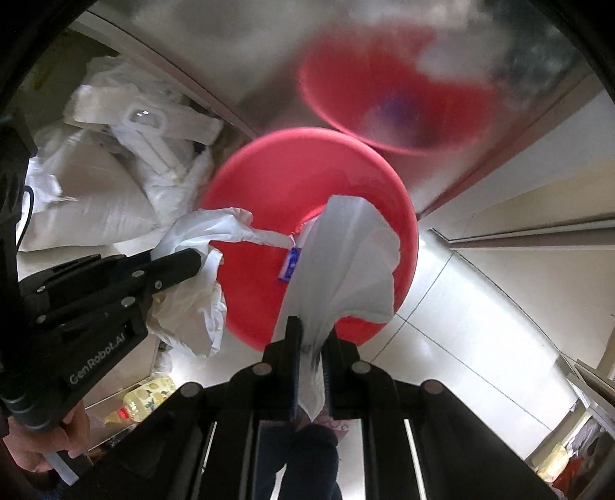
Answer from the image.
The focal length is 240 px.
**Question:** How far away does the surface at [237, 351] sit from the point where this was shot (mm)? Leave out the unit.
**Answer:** 493

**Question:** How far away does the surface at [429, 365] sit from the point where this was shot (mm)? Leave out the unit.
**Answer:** 365

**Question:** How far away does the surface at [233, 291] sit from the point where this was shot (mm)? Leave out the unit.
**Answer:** 247

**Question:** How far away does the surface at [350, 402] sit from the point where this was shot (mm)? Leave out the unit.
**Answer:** 66

